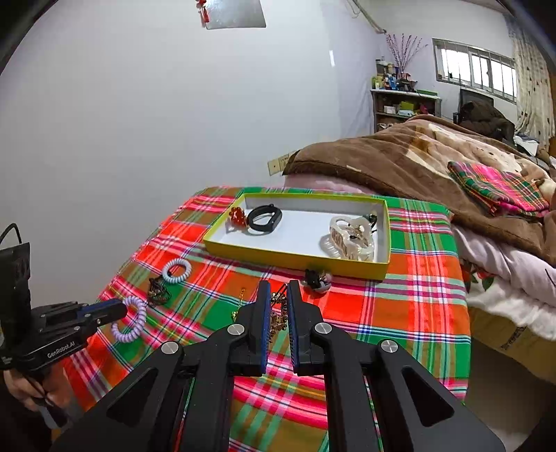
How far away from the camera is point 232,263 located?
31.9cm

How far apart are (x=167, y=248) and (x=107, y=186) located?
63.1 cm

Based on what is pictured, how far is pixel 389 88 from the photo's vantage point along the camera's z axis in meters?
1.598

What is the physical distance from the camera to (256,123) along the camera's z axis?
1.081 m

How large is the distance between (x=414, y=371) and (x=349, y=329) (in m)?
0.167

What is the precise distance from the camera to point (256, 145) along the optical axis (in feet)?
3.752

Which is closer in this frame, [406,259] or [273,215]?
[406,259]

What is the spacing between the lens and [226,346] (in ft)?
0.223

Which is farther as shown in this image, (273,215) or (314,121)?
(314,121)

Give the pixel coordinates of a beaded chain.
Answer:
(279, 316)

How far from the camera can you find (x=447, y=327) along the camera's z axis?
0.165 m

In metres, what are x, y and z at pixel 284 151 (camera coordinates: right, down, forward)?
(0.053, -0.519, 1.294)

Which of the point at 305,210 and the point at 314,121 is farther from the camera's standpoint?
the point at 314,121

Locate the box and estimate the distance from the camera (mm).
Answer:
(295, 257), 269 mm

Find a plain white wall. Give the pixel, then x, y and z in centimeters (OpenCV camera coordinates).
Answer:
(156, 121), at (-51.9, -48.3, 72.9)

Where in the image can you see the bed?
(504,271)

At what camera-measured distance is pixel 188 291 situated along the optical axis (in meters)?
0.287

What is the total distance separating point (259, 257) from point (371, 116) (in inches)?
88.22

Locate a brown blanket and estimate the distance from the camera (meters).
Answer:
(399, 159), 0.527 meters

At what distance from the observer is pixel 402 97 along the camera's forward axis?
5.228 feet

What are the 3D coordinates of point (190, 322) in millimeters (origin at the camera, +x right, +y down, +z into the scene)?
(-112, 116, 245)

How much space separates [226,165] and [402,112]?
73.02 inches
